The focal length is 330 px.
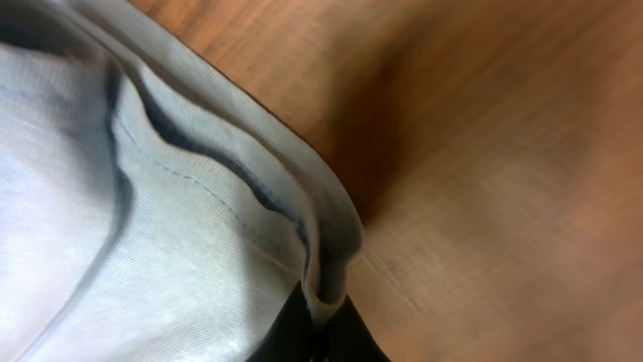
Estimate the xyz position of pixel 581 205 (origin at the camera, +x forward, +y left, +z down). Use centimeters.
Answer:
(9.1, -7.4, 0.7)

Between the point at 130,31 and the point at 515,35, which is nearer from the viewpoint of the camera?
the point at 515,35

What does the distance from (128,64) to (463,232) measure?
11.8 centimetres

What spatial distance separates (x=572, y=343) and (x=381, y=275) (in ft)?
0.222

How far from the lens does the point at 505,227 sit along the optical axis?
0.097 metres

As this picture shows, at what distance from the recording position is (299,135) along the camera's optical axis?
9.7cm

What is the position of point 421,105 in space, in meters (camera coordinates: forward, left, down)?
(0.088, -0.028, -0.020)

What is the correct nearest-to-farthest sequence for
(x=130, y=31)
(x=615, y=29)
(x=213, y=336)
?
1. (x=615, y=29)
2. (x=130, y=31)
3. (x=213, y=336)

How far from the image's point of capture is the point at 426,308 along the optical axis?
0.370ft

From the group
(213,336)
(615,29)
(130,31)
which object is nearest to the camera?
(615,29)

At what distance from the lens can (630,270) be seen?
96 mm

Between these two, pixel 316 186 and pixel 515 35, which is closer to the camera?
pixel 515 35

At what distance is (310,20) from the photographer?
0.085m

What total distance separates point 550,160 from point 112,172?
14.2 cm

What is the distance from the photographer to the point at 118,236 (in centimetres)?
12.7

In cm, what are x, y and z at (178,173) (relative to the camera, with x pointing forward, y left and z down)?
(11.1, 4.8, -0.2)

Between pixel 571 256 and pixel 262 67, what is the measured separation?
0.107 meters

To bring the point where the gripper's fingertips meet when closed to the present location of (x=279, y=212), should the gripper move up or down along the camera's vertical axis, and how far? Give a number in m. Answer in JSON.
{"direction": "up", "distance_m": 0.024}

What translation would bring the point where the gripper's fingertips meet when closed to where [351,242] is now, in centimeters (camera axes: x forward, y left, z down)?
(1.1, -1.1, -1.4)

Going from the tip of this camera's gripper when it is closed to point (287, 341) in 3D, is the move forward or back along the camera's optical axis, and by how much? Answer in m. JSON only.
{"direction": "back", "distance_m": 0.035}

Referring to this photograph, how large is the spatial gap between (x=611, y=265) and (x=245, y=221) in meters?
0.113

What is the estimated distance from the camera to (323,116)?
94 mm

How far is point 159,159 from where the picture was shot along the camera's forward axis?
11.1 centimetres

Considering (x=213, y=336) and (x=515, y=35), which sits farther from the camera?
(x=213, y=336)

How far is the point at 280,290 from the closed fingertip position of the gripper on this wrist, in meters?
0.022

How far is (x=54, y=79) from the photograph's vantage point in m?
0.105

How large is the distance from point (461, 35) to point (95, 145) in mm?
122
